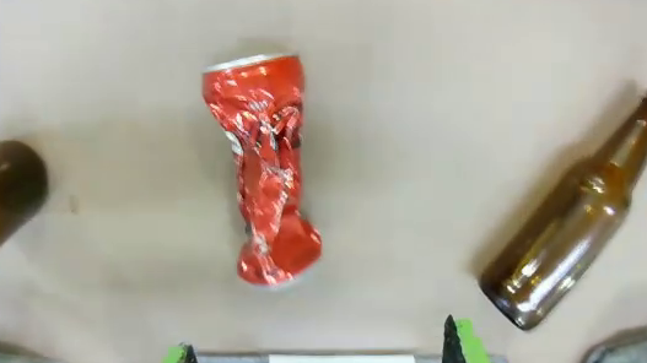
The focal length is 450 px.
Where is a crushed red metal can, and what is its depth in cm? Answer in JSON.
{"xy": [253, 93], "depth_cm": 19.5}
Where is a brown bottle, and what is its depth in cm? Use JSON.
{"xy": [539, 265], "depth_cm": 25.0}
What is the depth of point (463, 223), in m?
0.28
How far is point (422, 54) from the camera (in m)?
0.24
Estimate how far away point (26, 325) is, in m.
0.29
